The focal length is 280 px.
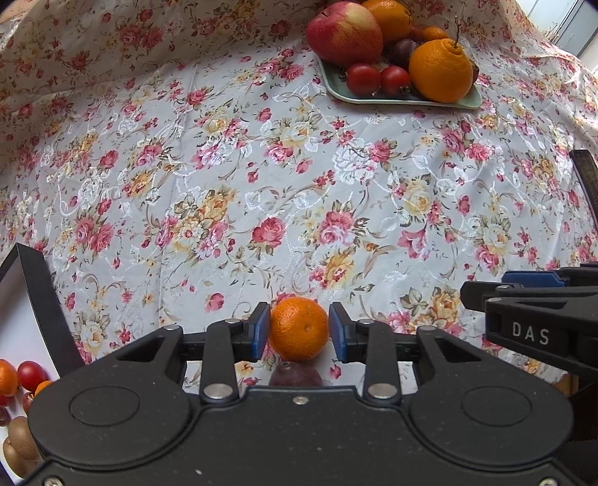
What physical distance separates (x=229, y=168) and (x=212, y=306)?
110 mm

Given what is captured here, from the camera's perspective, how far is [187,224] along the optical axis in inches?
8.06

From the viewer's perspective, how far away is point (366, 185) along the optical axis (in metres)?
0.213

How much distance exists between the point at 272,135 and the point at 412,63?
0.156m

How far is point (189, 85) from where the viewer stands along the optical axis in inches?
9.72

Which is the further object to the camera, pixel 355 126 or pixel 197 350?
pixel 355 126

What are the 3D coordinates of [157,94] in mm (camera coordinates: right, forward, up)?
(-160, 246, 165)

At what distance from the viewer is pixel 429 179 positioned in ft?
0.697

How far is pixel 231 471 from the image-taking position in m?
0.037

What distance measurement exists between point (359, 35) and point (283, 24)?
11.4cm

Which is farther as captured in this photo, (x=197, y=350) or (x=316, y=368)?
(x=316, y=368)

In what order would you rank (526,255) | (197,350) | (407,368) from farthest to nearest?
(526,255), (407,368), (197,350)

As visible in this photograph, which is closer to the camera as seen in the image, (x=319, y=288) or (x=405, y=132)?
(x=319, y=288)

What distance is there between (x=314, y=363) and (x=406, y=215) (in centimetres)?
12.9

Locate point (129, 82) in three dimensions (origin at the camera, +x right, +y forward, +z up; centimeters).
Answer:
(-21.1, 25.1, 19.7)

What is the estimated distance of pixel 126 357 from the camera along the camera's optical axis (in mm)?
70

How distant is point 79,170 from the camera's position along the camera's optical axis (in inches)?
8.73

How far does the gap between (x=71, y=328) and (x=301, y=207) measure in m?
0.233

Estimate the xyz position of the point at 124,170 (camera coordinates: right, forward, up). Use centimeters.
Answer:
(-16.7, 21.9, 6.9)

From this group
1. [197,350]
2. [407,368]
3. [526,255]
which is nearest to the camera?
[197,350]

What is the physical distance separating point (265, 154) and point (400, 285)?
14.7 cm

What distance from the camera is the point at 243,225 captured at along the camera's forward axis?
0.669 ft

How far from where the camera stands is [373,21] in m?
0.190
